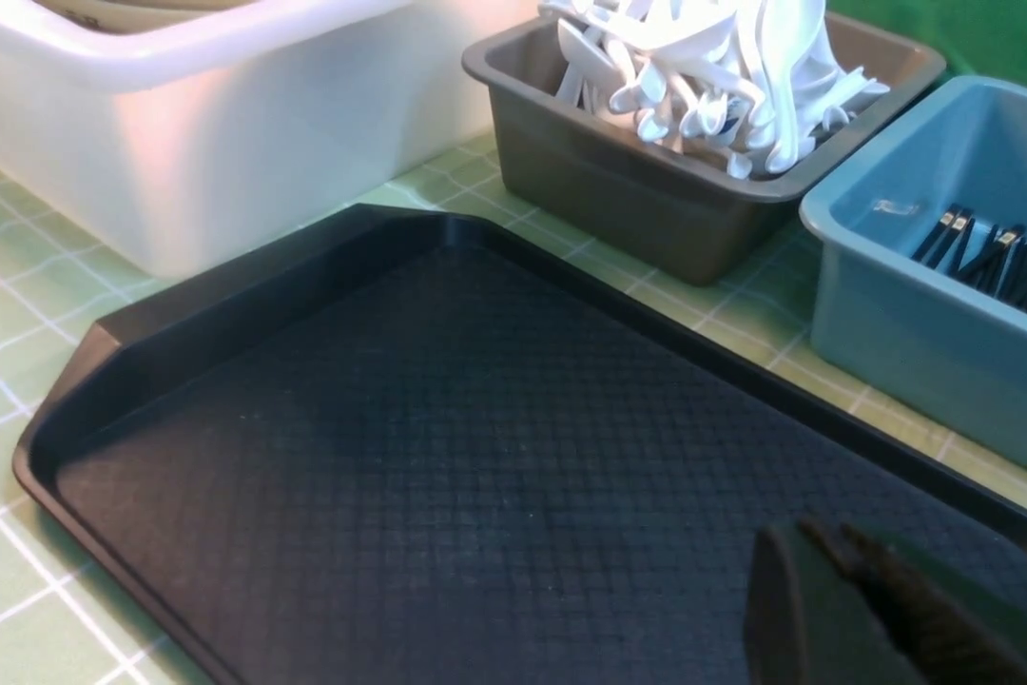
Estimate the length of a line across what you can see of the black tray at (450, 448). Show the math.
Actual size ≈ 40.7 cm
Edge pixels: (17, 445), (906, 445)
Apparent size = 906 - 17 = 889 px
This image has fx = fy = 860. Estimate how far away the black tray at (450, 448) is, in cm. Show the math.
Distance = focal length * actual size / apparent size = 860 * 40.7 / 889 = 39.4 cm
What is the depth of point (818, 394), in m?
0.466
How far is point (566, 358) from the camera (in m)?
0.465
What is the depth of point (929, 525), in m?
0.407
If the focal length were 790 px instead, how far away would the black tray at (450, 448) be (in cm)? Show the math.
Distance = focal length * actual size / apparent size = 790 * 40.7 / 889 = 36.2 cm
